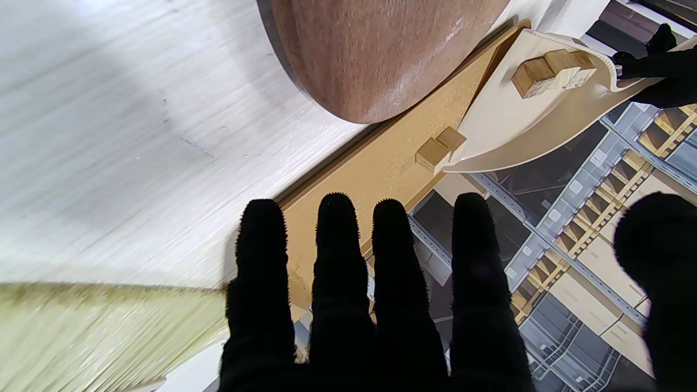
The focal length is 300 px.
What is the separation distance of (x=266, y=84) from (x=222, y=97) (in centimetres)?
2.1

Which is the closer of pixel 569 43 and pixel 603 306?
pixel 569 43

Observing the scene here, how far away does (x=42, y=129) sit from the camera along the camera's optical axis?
8.7 cm

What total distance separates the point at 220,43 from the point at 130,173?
62mm

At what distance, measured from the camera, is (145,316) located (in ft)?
0.553

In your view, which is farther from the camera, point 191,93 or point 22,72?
point 191,93

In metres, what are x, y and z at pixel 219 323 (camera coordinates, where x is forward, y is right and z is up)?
(0.248, -0.115, -0.108)

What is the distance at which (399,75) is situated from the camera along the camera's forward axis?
18.1cm

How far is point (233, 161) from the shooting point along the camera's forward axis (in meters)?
0.151

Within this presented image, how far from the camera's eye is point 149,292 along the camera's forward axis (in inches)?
6.50

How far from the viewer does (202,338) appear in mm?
242

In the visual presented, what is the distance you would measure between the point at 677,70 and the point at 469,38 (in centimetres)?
25.3

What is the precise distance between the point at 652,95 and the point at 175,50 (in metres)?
0.450

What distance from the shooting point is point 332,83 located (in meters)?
0.139

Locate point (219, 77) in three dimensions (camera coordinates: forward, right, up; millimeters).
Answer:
(116, -54, 46)

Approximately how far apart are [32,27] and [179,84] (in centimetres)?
3.9

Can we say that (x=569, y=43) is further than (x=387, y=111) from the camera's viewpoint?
Yes

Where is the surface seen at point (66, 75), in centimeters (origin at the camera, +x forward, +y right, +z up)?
(8.3, -8.3, 3.4)

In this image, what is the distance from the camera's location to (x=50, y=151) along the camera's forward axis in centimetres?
9.2

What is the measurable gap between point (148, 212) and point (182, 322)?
0.365 feet

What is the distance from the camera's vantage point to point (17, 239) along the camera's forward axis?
0.330ft

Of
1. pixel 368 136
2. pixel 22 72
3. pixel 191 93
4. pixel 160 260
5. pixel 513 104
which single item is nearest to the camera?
pixel 22 72

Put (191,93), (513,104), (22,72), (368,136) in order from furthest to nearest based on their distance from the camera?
(513,104)
(368,136)
(191,93)
(22,72)
